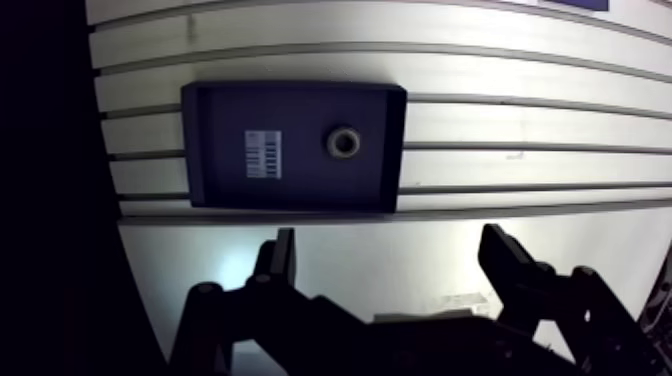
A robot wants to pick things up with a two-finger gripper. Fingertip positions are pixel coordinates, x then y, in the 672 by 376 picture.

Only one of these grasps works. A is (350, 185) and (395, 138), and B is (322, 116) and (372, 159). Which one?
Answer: B

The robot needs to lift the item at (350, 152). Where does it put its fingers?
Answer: [[318, 147], [371, 137]]

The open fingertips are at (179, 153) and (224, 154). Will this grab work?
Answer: Yes

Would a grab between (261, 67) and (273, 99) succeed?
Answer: Yes

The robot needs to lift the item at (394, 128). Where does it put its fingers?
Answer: [[293, 100], [294, 70]]

